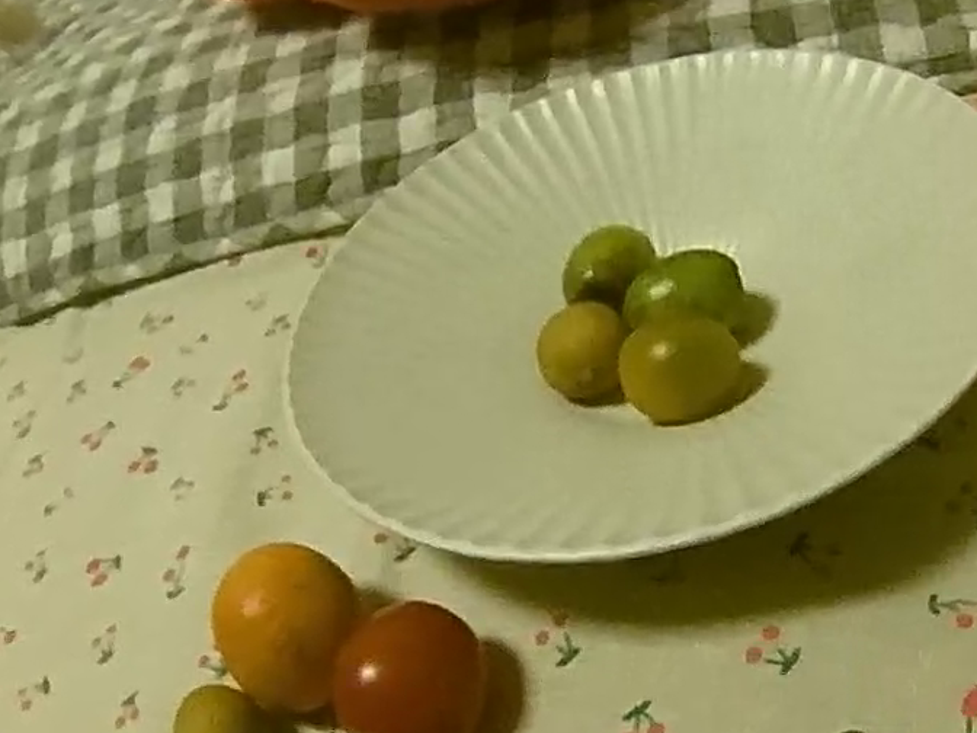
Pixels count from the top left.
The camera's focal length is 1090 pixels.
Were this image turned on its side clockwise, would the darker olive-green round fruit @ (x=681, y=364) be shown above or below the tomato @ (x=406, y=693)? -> Below.
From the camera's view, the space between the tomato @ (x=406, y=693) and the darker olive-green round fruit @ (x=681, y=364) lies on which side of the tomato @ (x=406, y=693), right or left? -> Right.
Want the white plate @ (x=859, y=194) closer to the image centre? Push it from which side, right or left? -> Right.
